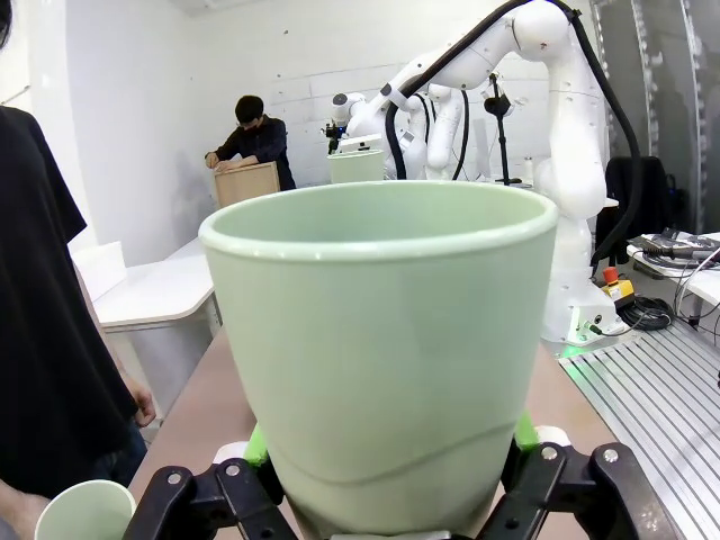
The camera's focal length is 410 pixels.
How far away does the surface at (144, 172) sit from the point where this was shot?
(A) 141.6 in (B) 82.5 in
(B)
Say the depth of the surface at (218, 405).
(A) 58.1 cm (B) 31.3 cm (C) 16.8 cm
(A)
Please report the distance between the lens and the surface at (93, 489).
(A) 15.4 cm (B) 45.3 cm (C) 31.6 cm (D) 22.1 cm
(D)
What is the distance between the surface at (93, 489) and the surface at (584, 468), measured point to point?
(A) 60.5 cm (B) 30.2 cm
(B)
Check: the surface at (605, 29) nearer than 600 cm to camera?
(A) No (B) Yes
(B)
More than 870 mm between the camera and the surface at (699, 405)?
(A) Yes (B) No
(B)
